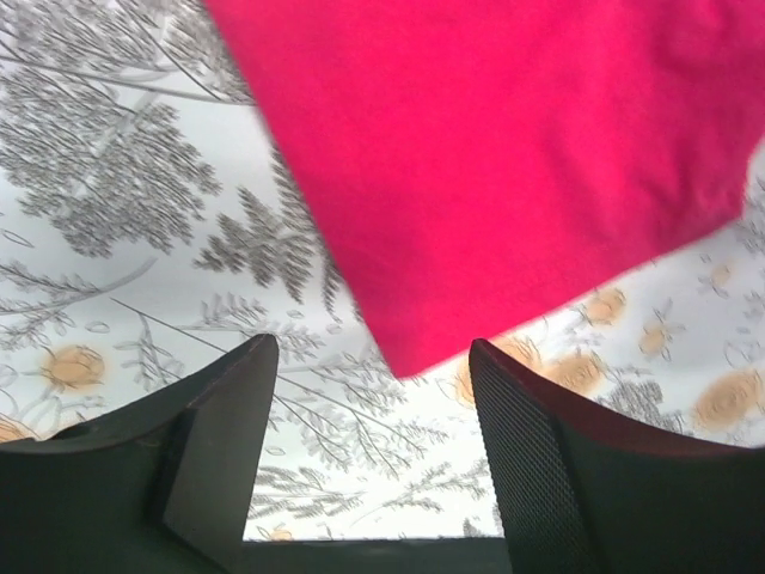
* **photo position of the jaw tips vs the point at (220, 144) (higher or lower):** lower
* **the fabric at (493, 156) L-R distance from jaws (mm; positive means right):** 43
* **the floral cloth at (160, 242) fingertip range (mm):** 80
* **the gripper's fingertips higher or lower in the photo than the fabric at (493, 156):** lower
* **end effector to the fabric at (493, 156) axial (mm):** 61
